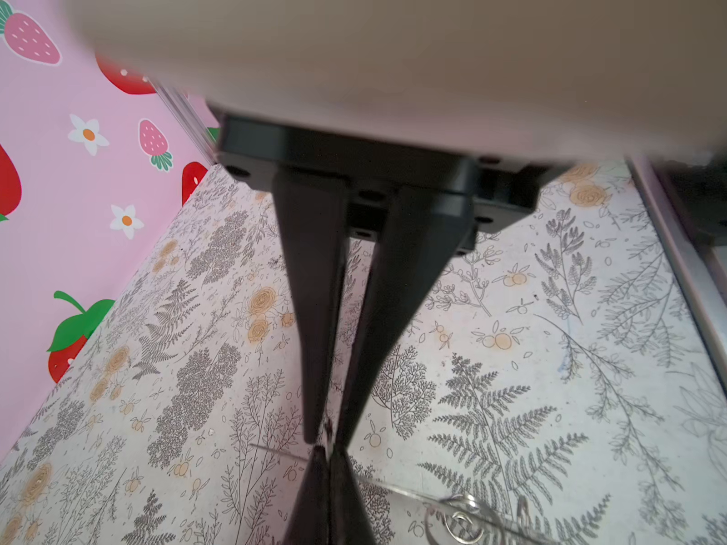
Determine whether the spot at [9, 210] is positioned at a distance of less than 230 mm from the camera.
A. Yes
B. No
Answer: B.
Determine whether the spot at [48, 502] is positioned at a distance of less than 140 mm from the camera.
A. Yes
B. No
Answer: B.
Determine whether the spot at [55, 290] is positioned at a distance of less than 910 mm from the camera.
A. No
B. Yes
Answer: B.
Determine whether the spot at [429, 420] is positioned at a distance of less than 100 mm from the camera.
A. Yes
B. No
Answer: B.
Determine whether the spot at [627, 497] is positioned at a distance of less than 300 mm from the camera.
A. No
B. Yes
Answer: B.
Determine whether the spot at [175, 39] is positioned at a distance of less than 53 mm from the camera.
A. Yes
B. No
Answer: A.
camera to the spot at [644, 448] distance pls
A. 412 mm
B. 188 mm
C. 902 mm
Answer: B.
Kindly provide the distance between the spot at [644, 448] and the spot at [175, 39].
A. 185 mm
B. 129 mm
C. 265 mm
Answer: C.
